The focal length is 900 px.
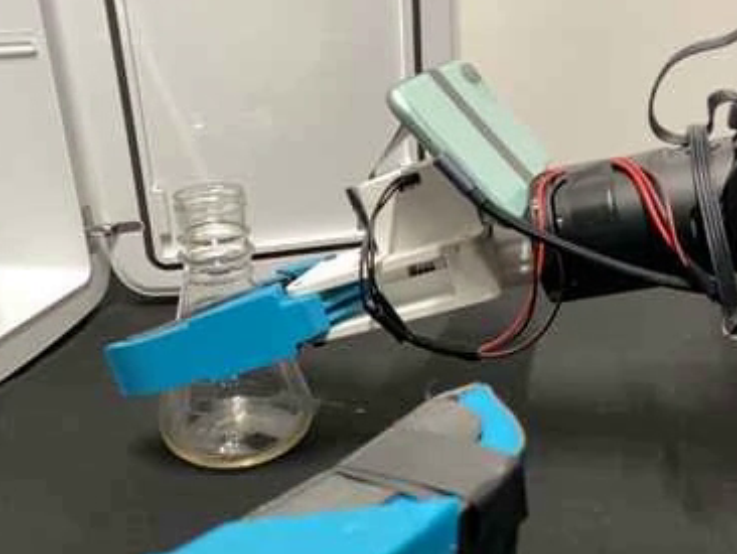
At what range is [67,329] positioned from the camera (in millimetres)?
624

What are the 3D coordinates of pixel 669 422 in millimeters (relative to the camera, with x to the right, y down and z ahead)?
(155, 75, 465)

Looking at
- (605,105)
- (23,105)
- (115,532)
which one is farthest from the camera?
(605,105)

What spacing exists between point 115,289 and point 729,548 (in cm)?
49.7

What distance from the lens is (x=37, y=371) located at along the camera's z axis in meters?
0.569

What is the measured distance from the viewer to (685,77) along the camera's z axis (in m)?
0.753

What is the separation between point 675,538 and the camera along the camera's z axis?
373mm

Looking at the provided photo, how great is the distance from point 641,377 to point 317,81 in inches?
12.43

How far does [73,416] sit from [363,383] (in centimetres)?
16.7

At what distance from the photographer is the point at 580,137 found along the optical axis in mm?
786

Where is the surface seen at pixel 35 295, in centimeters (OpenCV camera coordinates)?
(-23.2, 1.3, 62.3)

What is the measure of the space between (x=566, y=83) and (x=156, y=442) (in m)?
0.483

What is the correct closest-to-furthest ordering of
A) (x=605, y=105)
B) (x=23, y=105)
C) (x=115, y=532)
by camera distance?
(x=115, y=532) < (x=23, y=105) < (x=605, y=105)

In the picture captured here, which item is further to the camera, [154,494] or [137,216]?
[137,216]

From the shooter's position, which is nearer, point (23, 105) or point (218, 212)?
point (218, 212)

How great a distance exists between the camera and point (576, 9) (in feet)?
2.488

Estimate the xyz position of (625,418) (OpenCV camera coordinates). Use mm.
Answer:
(133, 74, 470)

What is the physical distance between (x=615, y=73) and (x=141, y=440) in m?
0.504

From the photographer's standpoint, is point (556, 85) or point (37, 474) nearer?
point (37, 474)

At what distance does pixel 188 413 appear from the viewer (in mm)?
439

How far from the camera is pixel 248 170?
26.64 inches

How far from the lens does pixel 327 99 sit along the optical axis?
67.0 cm

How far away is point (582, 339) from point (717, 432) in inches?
5.06
